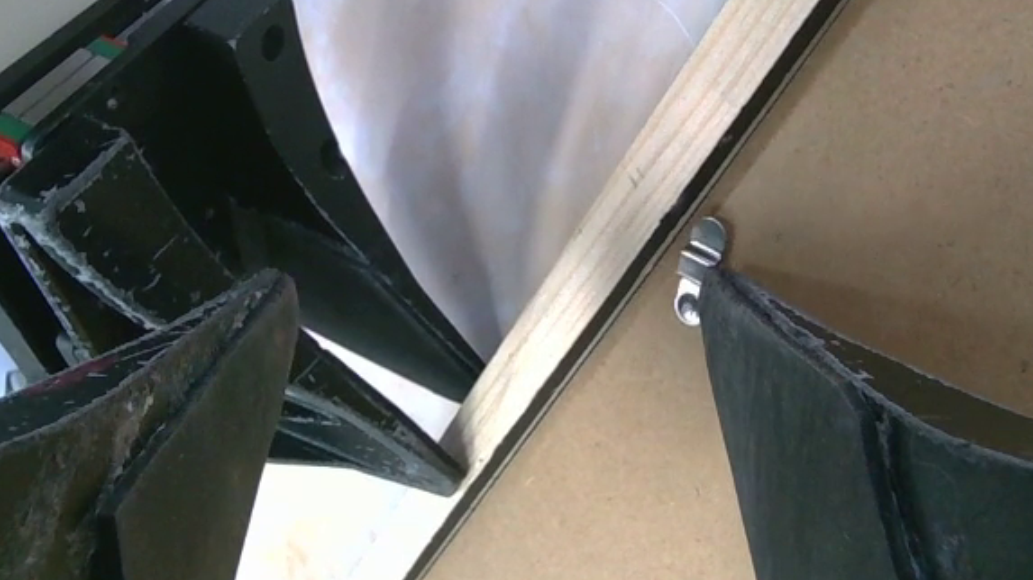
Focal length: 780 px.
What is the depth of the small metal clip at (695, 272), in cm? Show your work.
Real size ≈ 2.2 cm
Edges: (679, 318), (715, 218)
Apparent size = √((715 - 679)² + (318 - 218)²) = 106 px
Distance = focal length × real size / apparent size = 780 × 2.2 / 106 = 16.2 cm
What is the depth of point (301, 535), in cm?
29.6
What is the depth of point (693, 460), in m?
0.159
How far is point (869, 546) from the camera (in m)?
0.081
